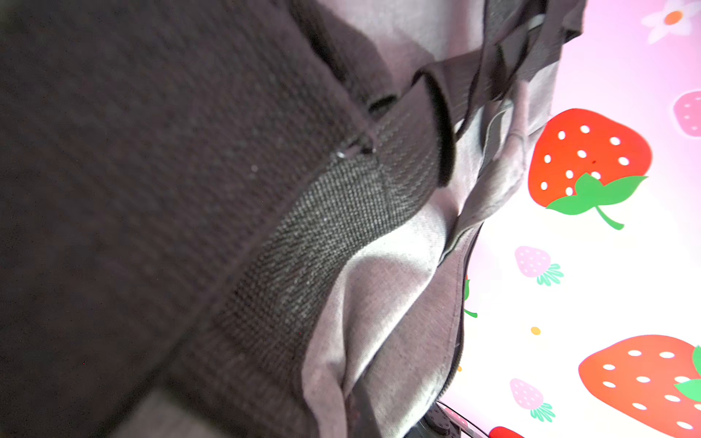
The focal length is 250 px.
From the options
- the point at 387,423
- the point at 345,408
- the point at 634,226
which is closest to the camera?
the point at 345,408

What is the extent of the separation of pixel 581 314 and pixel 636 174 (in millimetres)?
268

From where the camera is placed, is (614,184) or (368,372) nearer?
(368,372)

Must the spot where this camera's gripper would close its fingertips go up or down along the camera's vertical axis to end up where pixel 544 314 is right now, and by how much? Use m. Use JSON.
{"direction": "down", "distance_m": 0.144}

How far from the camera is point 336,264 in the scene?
7.2cm

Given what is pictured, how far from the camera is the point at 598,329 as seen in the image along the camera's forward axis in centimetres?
48.7

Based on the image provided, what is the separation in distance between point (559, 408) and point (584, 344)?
15.7cm

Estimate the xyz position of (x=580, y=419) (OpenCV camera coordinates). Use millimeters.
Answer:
(500, 397, 519)

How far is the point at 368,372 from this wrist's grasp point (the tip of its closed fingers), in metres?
0.016

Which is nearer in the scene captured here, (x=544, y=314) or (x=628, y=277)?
(x=628, y=277)

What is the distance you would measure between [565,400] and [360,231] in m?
0.756

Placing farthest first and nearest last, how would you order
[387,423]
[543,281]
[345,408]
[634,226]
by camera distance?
1. [543,281]
2. [634,226]
3. [387,423]
4. [345,408]

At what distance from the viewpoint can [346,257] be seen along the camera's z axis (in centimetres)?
7.3

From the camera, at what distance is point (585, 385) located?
0.509 meters

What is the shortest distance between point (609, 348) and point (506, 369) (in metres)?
0.204

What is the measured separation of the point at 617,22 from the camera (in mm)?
424

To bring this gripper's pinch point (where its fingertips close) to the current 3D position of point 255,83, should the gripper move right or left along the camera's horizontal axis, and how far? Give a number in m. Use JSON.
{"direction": "left", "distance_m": 0.018}

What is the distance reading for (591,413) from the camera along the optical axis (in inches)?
19.99

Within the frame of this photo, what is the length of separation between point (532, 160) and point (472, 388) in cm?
56.3

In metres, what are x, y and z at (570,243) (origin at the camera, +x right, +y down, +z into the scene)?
(0.459, 0.043, 0.499)

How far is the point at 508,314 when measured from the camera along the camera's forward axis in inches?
22.98

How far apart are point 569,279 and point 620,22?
44.4 centimetres

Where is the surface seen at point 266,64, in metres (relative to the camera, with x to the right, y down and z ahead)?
(-0.015, -0.028, 0.047)

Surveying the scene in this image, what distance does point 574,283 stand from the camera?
0.503m

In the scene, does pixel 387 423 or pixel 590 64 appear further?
pixel 590 64

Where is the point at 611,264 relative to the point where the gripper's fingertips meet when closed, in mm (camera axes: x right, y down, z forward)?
(506, 27, 370)

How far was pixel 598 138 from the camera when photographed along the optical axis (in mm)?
456
